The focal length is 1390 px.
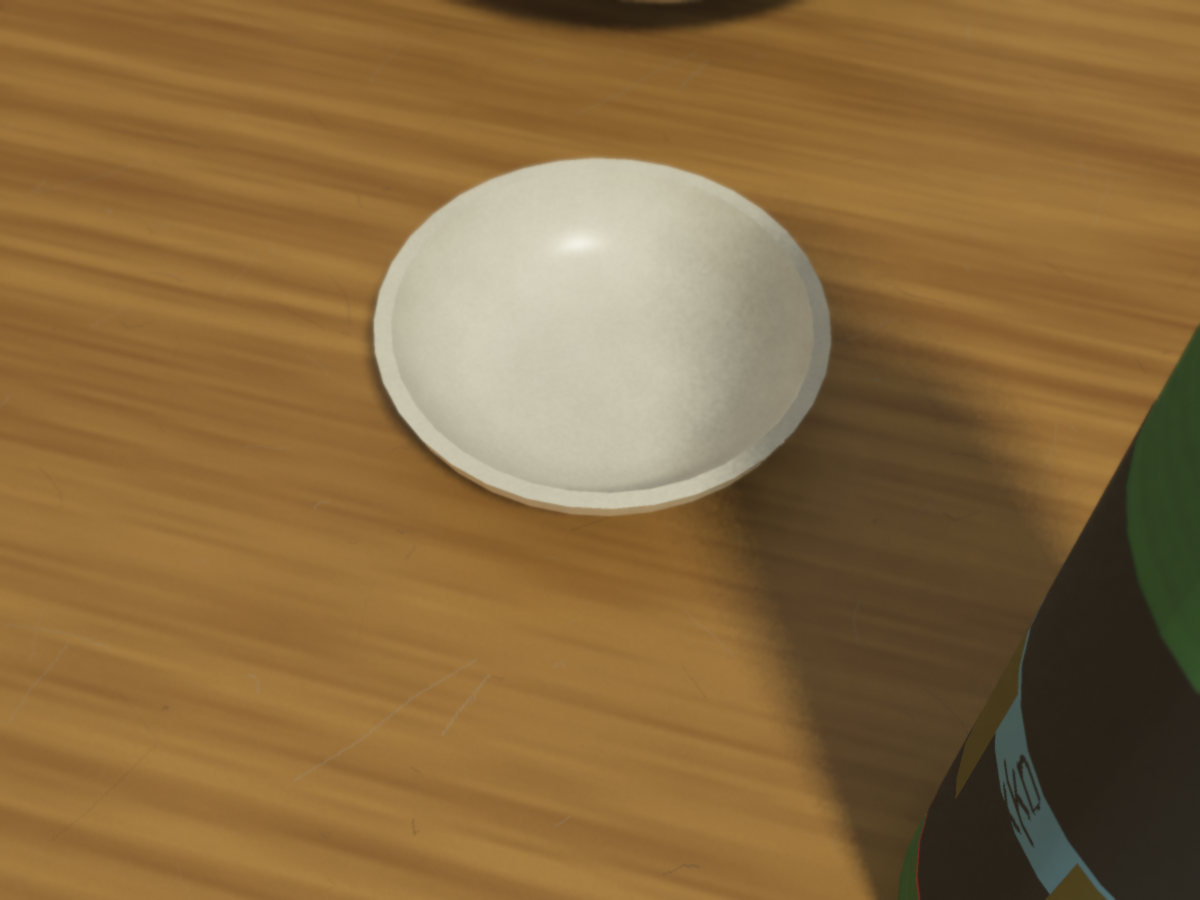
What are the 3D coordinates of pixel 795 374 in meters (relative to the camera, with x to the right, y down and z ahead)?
(0.034, -0.013, 0.243)

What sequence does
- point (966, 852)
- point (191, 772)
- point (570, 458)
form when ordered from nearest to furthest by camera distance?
point (966, 852) → point (191, 772) → point (570, 458)

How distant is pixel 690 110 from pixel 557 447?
9.7cm

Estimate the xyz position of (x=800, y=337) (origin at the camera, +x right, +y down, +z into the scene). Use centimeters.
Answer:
(3.6, -2.0, 24.7)

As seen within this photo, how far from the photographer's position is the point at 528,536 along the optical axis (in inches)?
9.46

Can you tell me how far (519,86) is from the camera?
1.009 feet

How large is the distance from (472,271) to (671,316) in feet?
0.126

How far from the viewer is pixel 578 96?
0.306 meters

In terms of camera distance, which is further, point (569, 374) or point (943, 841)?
point (569, 374)

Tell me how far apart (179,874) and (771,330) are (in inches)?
5.32

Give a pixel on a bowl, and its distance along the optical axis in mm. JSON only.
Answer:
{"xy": [602, 336], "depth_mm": 261}

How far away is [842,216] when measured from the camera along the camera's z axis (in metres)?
0.286

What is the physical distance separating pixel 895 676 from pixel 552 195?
0.362 feet

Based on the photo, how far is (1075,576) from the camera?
13.3 centimetres

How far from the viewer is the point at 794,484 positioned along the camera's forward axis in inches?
9.73

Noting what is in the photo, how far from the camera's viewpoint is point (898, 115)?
0.303 meters

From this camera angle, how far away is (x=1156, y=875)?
0.415 feet
